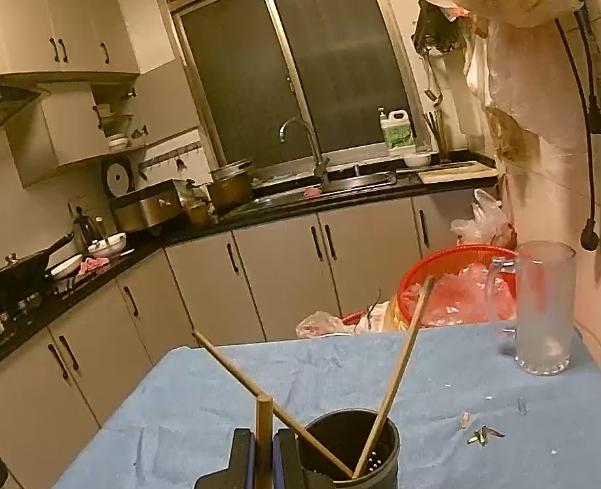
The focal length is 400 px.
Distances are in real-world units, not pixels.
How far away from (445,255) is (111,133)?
194.7 centimetres

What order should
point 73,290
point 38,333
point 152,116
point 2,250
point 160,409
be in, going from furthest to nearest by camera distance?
1. point 152,116
2. point 2,250
3. point 73,290
4. point 38,333
5. point 160,409

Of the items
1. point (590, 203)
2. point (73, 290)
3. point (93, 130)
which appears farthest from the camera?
point (93, 130)

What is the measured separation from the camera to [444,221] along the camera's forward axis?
4.705 ft

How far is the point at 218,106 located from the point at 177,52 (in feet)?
1.33

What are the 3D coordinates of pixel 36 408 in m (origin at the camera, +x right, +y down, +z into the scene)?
(-0.783, 0.449, 0.931)

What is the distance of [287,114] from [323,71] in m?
0.31

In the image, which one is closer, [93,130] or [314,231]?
[314,231]

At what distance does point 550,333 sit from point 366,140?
176.3 centimetres

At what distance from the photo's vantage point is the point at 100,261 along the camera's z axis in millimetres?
1529

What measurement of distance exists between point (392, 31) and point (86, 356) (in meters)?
1.98

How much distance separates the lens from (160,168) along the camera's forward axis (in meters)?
2.22

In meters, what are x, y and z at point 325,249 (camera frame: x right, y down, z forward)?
(0.096, 0.018, 1.590)

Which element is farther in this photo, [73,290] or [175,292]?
[175,292]

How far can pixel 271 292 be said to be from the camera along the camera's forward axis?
1706mm

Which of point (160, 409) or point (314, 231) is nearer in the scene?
point (160, 409)

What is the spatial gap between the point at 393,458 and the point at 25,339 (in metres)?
1.14

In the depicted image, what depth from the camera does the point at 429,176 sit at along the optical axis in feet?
4.56

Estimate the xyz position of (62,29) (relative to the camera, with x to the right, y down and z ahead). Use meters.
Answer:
(-1.060, -1.111, 1.487)

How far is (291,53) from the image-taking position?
197.6cm

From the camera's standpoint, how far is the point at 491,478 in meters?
0.30

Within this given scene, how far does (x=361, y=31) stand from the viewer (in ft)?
6.18

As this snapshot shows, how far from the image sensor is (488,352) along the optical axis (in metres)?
0.50
